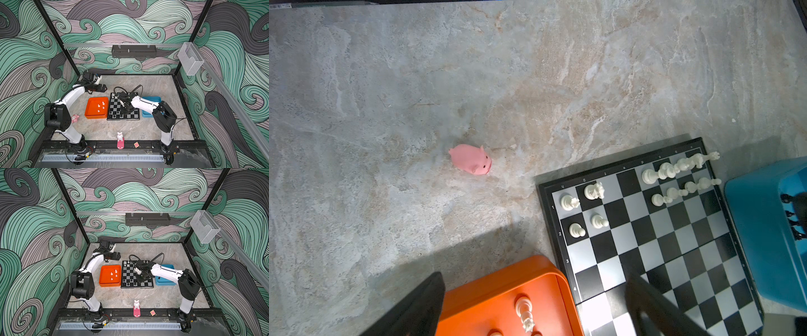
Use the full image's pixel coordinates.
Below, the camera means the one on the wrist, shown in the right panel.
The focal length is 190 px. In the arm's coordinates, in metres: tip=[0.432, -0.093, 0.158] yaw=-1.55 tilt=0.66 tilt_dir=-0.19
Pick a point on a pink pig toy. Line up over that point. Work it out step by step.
Pink pig toy: at (471, 159)
Going straight down, the gripper lands at: (513, 238)
Error right in the image ≈ -0.051 m
Error up in the image ≈ 0.087 m
Image right, in the arm's axes = (cos(yaw), sin(yaw)) = (cos(-1.55), sin(-1.55)) = (0.021, -1.000)
Image up, in the arm's axes = (-sin(yaw), cos(yaw)) = (1.000, 0.021)
Move = error right × image right + error up × image up = -0.051 × (0.021, -1.000) + 0.087 × (1.000, 0.021) = (0.086, 0.053) m
Target = tip + move = (0.432, -0.093) + (0.086, 0.053) = (0.518, -0.040) m
Distance to move = √(0.086² + 0.053²) = 0.101 m
Lined up before moving (within 0.02 m)? 0.101 ≥ 0.02, so no
